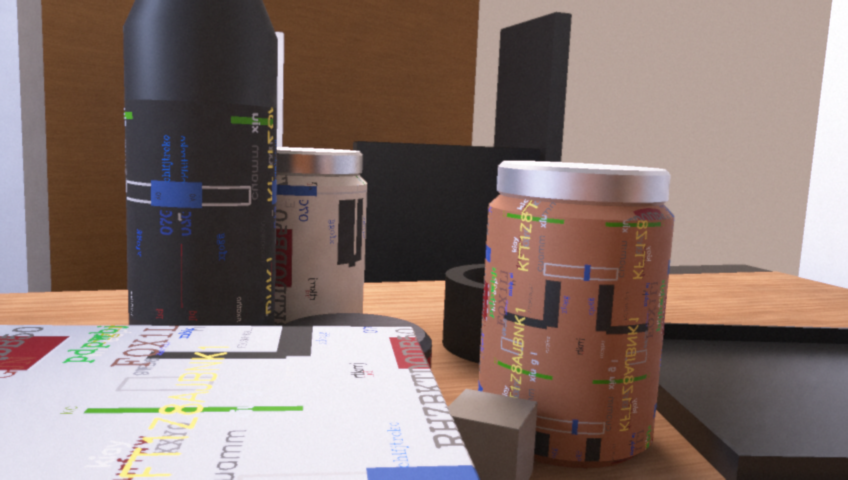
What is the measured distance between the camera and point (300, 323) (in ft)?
1.232

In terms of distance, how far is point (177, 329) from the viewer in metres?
0.260

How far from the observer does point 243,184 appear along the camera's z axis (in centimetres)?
34.2

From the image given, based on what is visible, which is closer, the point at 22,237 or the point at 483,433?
the point at 483,433

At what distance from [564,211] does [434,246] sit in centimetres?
174.3

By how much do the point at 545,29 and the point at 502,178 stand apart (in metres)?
1.916

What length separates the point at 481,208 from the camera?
2054 millimetres

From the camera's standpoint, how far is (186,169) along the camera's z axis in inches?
12.97

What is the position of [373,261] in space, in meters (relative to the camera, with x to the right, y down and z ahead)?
(-0.144, 0.061, 1.968)

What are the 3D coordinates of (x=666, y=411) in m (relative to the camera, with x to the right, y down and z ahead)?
(0.125, 0.088, 0.354)

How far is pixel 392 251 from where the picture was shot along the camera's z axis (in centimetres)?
198.2

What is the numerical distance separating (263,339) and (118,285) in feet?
11.617

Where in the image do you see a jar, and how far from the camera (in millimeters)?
(578, 304), 281 millimeters

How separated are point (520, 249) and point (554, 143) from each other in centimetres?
186.8

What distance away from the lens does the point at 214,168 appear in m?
0.333

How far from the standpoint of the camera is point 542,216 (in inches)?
11.11

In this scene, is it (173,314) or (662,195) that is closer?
(662,195)

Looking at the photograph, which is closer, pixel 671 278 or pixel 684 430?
pixel 684 430
